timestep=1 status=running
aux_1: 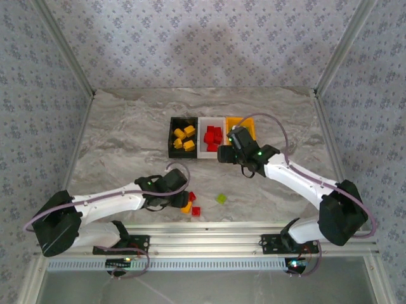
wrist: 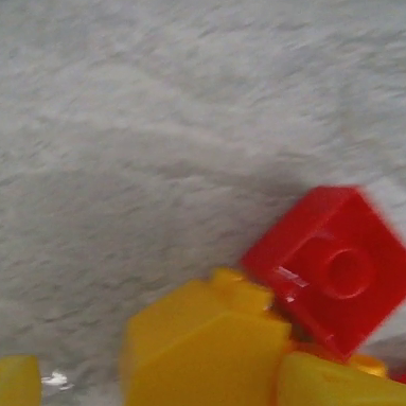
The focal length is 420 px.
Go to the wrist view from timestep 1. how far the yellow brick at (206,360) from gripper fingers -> 11 millimeters
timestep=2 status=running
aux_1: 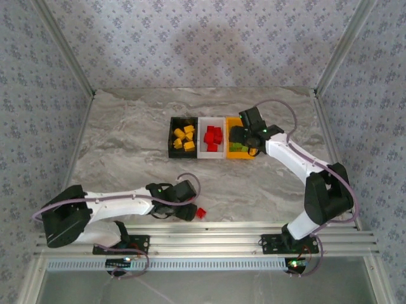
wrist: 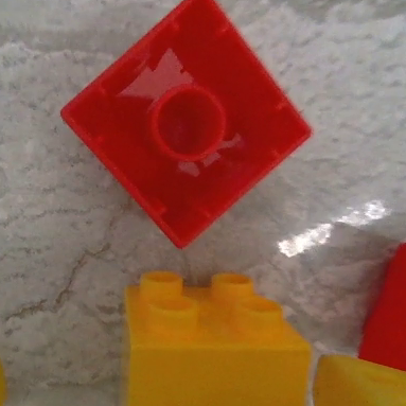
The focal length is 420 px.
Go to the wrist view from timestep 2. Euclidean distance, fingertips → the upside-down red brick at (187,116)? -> 57 millimeters
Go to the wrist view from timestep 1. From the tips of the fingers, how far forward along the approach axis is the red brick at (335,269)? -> 20 millimeters
